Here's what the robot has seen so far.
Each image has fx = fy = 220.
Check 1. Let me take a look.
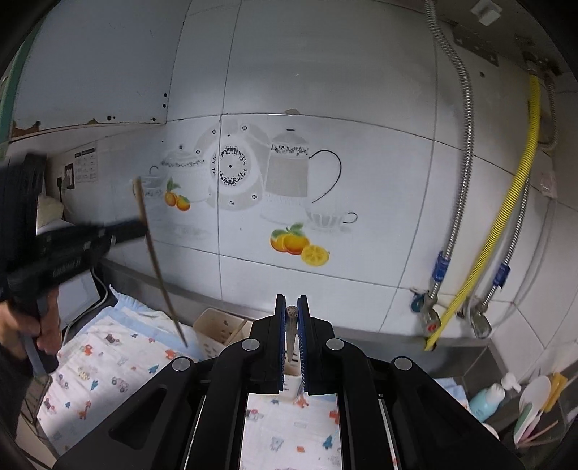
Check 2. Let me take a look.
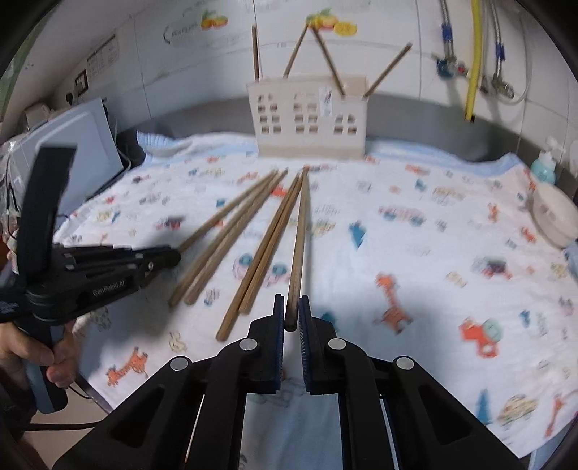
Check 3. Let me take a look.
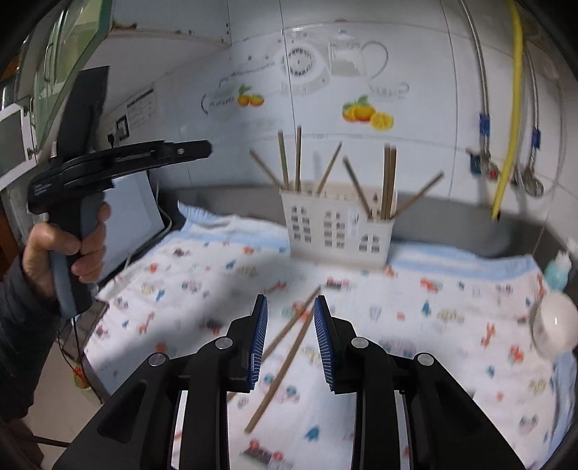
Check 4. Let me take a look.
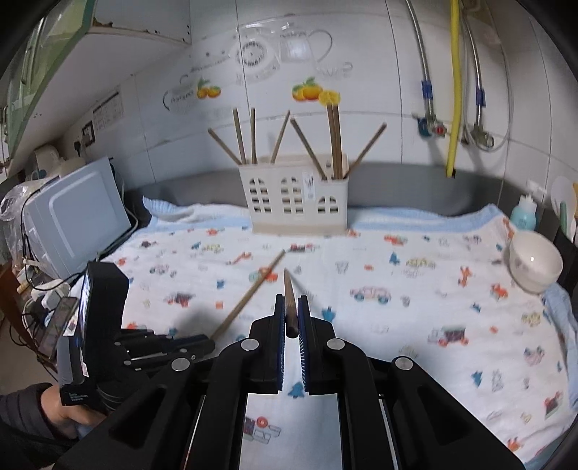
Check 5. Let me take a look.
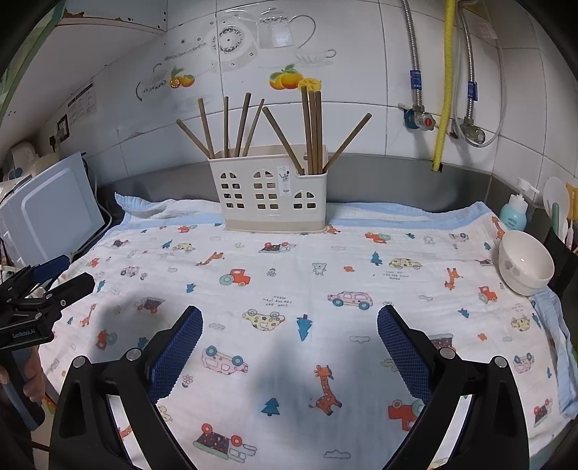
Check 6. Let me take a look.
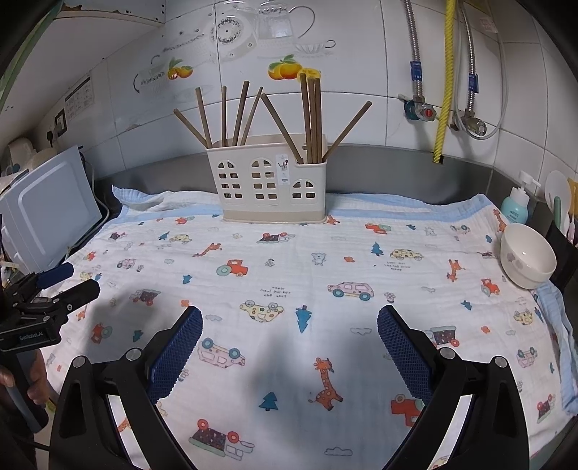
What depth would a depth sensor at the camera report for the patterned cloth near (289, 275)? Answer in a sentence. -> The distance from the camera to the patterned cloth near (289, 275) is 286 mm.
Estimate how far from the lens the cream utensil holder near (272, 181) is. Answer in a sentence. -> The estimated depth of the cream utensil holder near (272, 181) from the camera is 340 mm.
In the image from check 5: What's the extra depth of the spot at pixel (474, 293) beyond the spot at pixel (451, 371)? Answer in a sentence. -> Along the optical axis, the spot at pixel (474, 293) is offset behind the spot at pixel (451, 371) by 183 mm.
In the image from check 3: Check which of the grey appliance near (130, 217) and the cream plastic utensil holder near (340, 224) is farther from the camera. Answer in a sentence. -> Out of the grey appliance near (130, 217) and the cream plastic utensil holder near (340, 224), the one further from the camera is the grey appliance.
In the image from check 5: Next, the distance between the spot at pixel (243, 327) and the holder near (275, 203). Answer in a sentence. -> The real-world distance between the spot at pixel (243, 327) and the holder near (275, 203) is approximately 206 mm.
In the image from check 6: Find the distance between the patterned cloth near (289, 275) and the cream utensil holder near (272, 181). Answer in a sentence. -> The Euclidean distance from the patterned cloth near (289, 275) to the cream utensil holder near (272, 181) measures 152 mm.
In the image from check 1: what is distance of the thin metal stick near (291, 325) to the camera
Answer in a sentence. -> Measured from the camera, the thin metal stick near (291, 325) is 117 mm away.
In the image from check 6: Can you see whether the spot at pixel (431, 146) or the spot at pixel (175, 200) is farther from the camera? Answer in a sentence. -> Of the spot at pixel (431, 146) and the spot at pixel (175, 200), the one sitting further away is the spot at pixel (175, 200).
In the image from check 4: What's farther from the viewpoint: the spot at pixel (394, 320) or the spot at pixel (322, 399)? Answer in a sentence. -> Between the spot at pixel (322, 399) and the spot at pixel (394, 320), the one that lies farther from the camera is the spot at pixel (394, 320).
